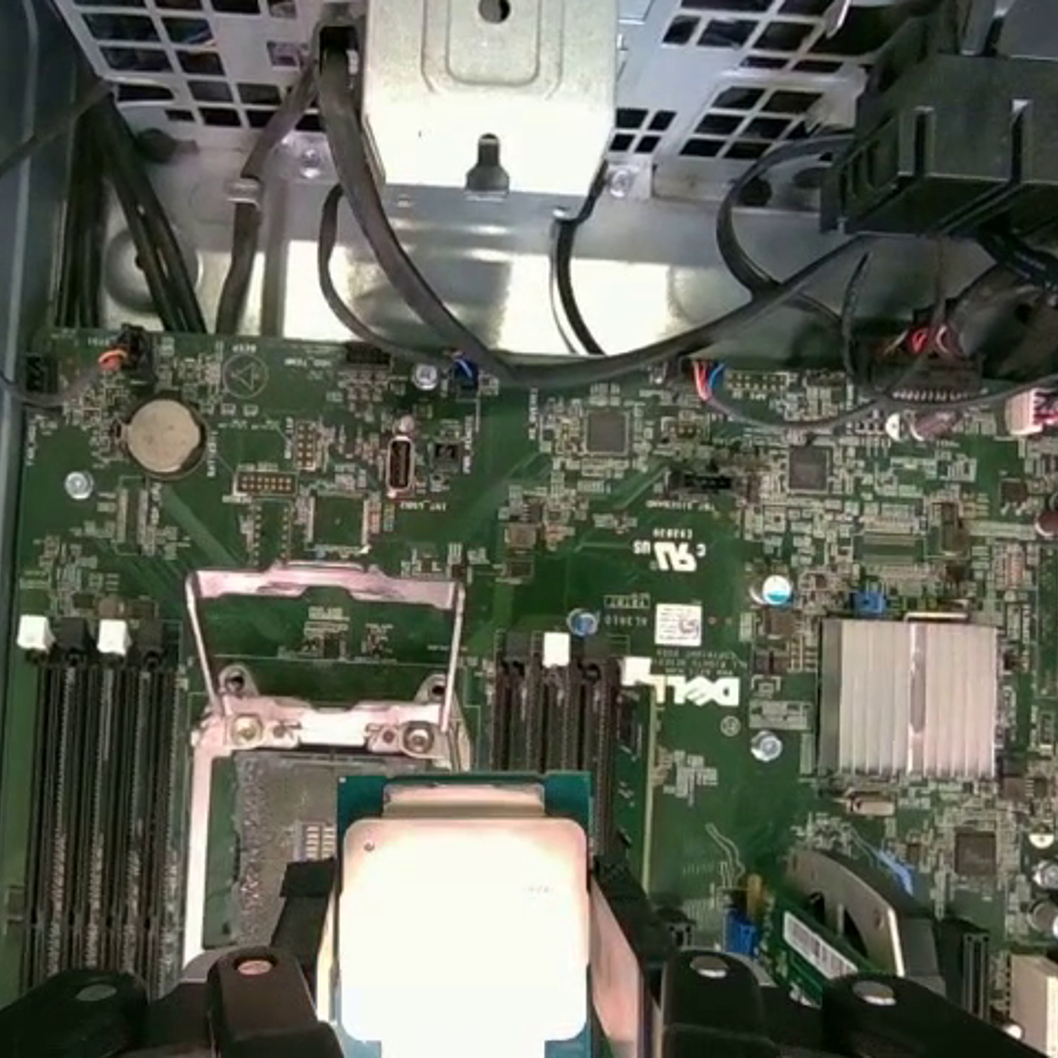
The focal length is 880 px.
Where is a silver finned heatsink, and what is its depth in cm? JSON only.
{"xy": [909, 702], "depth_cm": 23.3}
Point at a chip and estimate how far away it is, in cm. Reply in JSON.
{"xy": [461, 926], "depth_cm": 14.8}
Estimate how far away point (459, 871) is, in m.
0.148
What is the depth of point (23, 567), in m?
0.240
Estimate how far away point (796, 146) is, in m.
0.238
